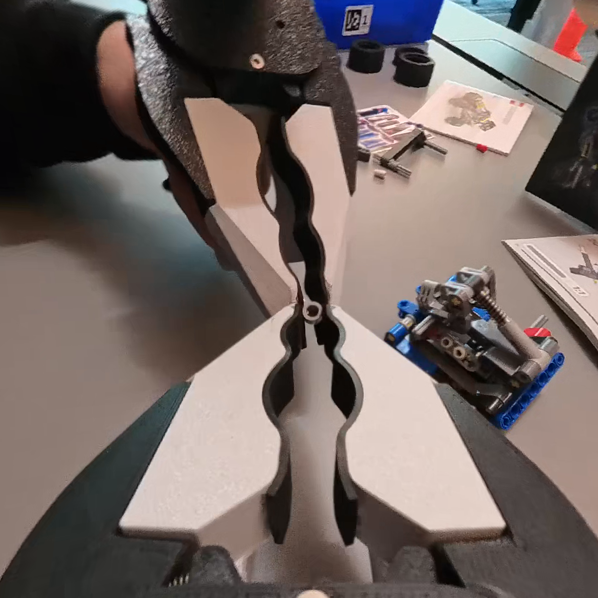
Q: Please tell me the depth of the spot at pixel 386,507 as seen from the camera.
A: 2.5 in.
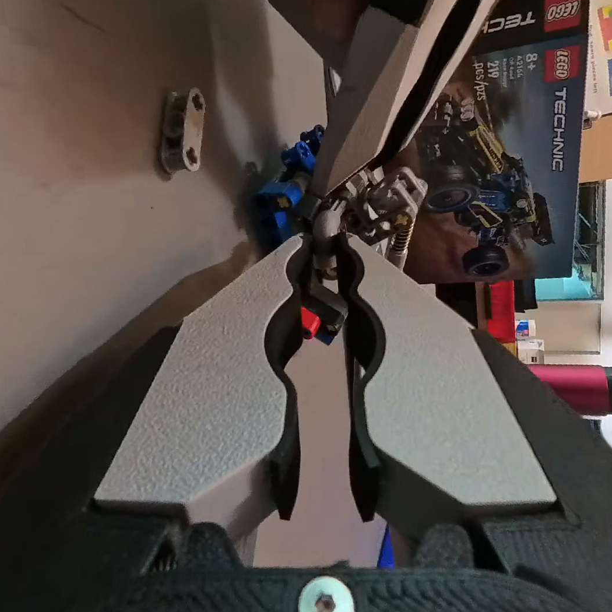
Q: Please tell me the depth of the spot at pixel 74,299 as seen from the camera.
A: 3.9 in.
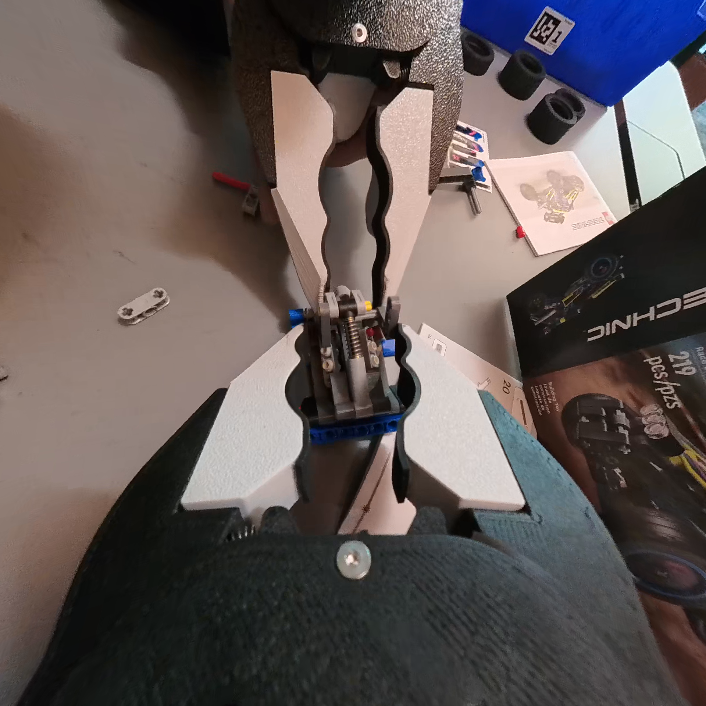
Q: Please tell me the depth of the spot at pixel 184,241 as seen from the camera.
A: 6.8 in.
